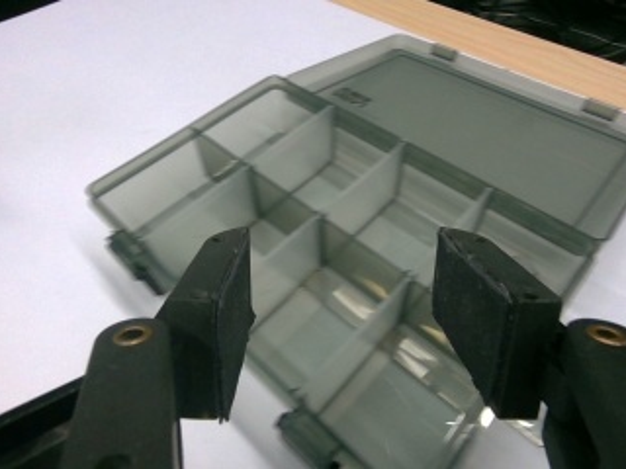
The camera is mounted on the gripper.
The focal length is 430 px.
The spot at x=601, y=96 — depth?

33.2cm

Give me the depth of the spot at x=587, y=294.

20.6cm

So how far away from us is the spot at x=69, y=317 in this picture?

21.0cm

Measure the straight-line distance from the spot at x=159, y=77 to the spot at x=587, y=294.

32.9cm

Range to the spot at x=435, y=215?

23.7cm

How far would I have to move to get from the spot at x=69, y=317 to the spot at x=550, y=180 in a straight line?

27.1cm

